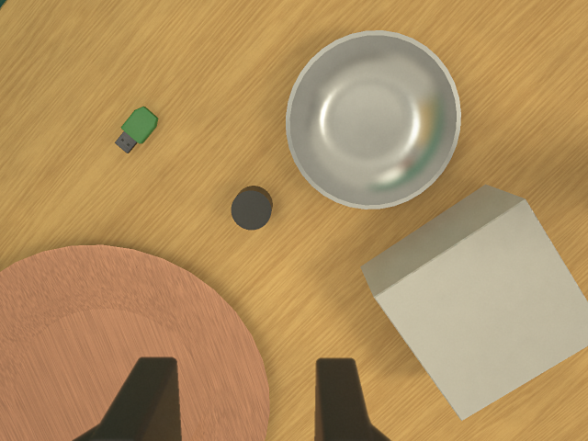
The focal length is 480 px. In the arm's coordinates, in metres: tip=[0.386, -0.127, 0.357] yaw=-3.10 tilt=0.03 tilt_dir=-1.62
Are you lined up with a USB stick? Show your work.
USB stick: pixel (137, 129)
Spot straight below the gripper: (279, 198)
Error right in the image ≈ -0.103 m
Error up in the image ≈ 0.051 m
Image right, in the arm's axes = (cos(yaw), sin(yaw)) = (cos(-3.10), sin(-3.10)) = (-0.999, -0.042)
Image up, in the arm's axes = (-sin(yaw), cos(yaw)) = (0.042, -0.999)
Move = error right × image right + error up × image up = -0.103 × (-0.999, -0.042) + 0.051 × (0.042, -0.999) = (0.105, -0.047) m
Goal = tip + move = (0.386, -0.127) + (0.105, -0.047) = (0.491, -0.174) m
Length of the move = √(0.105² + (-0.047)²) = 0.115 m
Lined up (within 0.02 m)? 0.115 ≥ 0.02, so no
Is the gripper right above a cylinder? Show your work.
Cylinder: pixel (252, 208)
Spot straight below the gripper: (279, 198)
Error right in the image ≈ -0.018 m
Error up in the image ≈ -0.003 m
Image right, in the arm's axes = (cos(yaw), sin(yaw)) = (cos(-3.10), sin(-3.10)) = (-0.999, -0.042)
Image up, in the arm's axes = (-sin(yaw), cos(yaw)) = (0.042, -0.999)
Move = error right × image right + error up × image up = -0.018 × (-0.999, -0.042) + (-0.003) × (0.042, -0.999) = (0.018, 0.004) m
Goal = tip + move = (0.386, -0.127) + (0.018, 0.004) = (0.404, -0.123) m
Length of the move = √(0.018² + 0.004²) = 0.018 m
Lined up (within 0.02 m)? 0.018 < 0.02, so yes
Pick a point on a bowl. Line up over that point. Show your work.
Bowl: pixel (373, 119)
Spot straight below the gripper: (279, 198)
Error right in the image ≈ 0.070 m
Error up in the image ≈ 0.060 m
Image right, in the arm's axes = (cos(yaw), sin(yaw)) = (cos(-3.10), sin(-3.10)) = (-0.999, -0.042)
Image up, in the arm's axes = (-sin(yaw), cos(yaw)) = (0.042, -0.999)
Move = error right × image right + error up × image up = 0.070 × (-0.999, -0.042) + 0.060 × (0.042, -0.999) = (-0.067, -0.063) m
Goal = tip + move = (0.386, -0.127) + (-0.067, -0.063) = (0.319, -0.190) m
Length of the move = √((-0.067)² + (-0.063)²) = 0.092 m
Lined up before moving (within 0.02 m)? 0.092 ≥ 0.02, so no
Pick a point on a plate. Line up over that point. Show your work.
Plate: pixel (100, 335)
Spot straight below the gripper: (279, 198)
Error right in the image ≈ -0.144 m
Error up in the image ≈ -0.114 m
Image right, in the arm's axes = (cos(yaw), sin(yaw)) = (cos(-3.10), sin(-3.10)) = (-0.999, -0.042)
Image up, in the arm's axes = (-sin(yaw), cos(yaw)) = (0.042, -0.999)
Move = error right × image right + error up × image up = -0.144 × (-0.999, -0.042) + (-0.114) × (0.042, -0.999) = (0.139, 0.120) m
Goal = tip + move = (0.386, -0.127) + (0.139, 0.120) = (0.525, -0.007) m
Length of the move = √(0.139² + 0.120²) = 0.184 m
Lined up before moving (within 0.02 m)? 0.184 ≥ 0.02, so no
